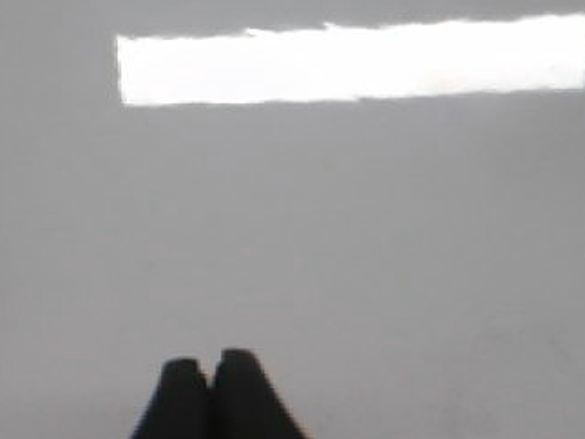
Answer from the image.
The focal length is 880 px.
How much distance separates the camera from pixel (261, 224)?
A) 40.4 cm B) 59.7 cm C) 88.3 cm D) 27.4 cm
D) 27.4 cm
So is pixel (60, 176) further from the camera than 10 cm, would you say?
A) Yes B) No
A) Yes
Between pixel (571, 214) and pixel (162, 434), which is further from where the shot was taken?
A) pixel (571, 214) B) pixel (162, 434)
A) pixel (571, 214)
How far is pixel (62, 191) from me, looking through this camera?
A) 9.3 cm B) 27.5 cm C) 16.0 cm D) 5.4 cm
B) 27.5 cm
